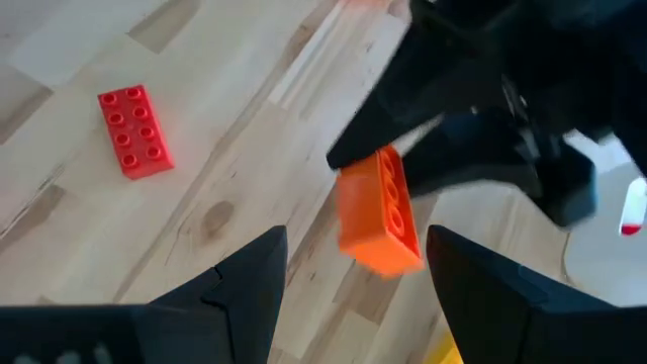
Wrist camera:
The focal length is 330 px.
Must the end effector translate rightward to align with the held block @ column 379, row 211? (Y/N)
Answer: Y
